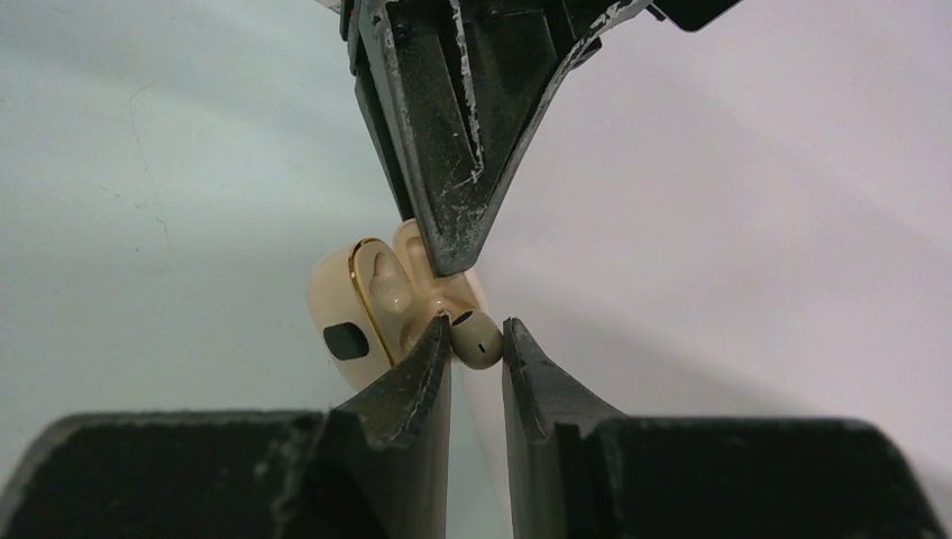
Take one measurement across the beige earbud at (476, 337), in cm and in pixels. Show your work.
Actual size ≈ 1.8 cm
Endpoints: (476, 310), (476, 368)
Size in the image = 368 − 310 = 58 px
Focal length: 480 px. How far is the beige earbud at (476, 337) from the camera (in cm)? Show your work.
Depth = focal length × actual size / size in the image = 480 × 1.8 / 58 = 14.9 cm
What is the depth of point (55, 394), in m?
0.320
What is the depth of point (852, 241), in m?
0.519
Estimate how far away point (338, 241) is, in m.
0.602
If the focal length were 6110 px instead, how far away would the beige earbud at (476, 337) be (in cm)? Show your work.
Depth = focal length × actual size / size in the image = 6110 × 1.8 / 58 = 189.6 cm
